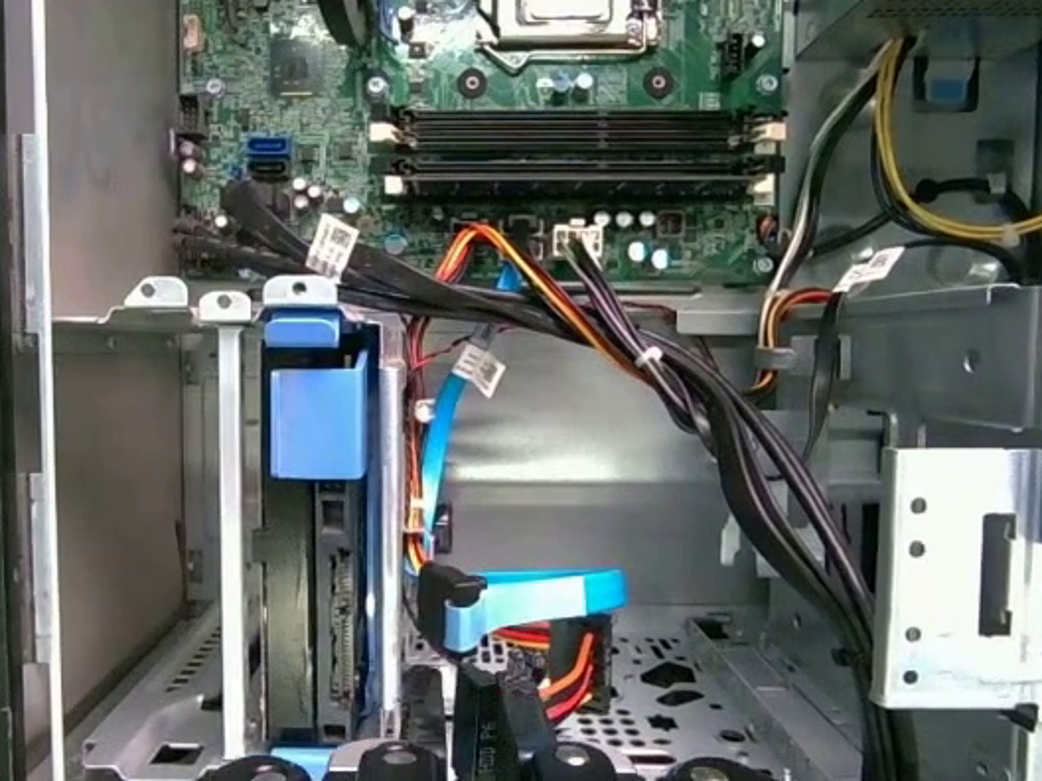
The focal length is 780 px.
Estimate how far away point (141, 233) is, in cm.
28.0
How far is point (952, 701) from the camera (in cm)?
17.8
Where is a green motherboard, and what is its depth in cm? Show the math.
Location: (263, 70)
Opposite edges: (180, 99), (782, 99)
Apparent size = 782 - 180 = 602 px
Actual size ≈ 24.2 cm
Depth = focal length * actual size / apparent size = 780 * 24.2 / 602 = 31.4 cm
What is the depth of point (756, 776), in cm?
10.7
